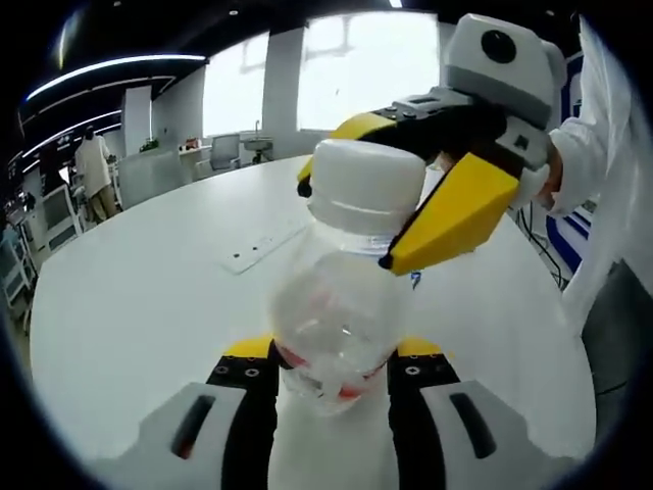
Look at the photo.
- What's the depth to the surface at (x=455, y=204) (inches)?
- 2.1 inches
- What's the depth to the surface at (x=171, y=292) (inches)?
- 8.7 inches
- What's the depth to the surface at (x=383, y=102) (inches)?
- 80.8 inches
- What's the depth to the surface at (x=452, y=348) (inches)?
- 7.3 inches
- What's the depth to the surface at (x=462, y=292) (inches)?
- 10.4 inches
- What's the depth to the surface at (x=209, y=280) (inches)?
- 10.0 inches
